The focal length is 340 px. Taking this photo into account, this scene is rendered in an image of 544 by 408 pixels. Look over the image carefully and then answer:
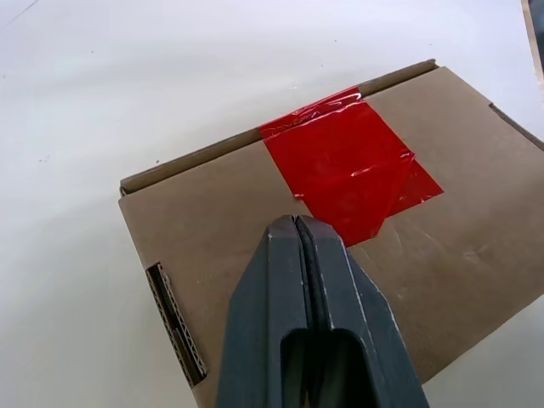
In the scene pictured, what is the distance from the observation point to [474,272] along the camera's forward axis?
0.323ft

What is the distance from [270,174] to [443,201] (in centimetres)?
5.9

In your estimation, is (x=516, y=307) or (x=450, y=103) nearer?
(x=516, y=307)

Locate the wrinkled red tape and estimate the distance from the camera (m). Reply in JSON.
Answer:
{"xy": [348, 161], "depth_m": 0.121}

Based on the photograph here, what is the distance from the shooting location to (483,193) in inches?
4.49

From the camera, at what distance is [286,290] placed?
6.2 centimetres

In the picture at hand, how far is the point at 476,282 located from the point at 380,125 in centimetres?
6.6

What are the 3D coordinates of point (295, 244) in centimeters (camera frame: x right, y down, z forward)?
(0.5, 0.9, 7.3)

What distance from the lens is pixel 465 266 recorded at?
3.91 inches

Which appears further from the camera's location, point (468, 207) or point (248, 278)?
point (468, 207)

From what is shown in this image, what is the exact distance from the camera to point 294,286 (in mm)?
62

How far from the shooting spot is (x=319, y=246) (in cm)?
7.1

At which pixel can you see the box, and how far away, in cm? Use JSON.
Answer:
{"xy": [212, 221], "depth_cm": 10.6}

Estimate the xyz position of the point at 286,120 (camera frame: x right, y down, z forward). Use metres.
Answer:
(0.006, -0.033, 0.132)

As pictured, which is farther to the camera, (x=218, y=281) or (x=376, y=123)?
(x=376, y=123)

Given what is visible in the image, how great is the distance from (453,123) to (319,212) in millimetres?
71

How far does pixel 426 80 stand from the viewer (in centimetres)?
14.6

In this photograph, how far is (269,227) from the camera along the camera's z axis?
0.09 metres

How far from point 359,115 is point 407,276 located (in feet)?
0.22
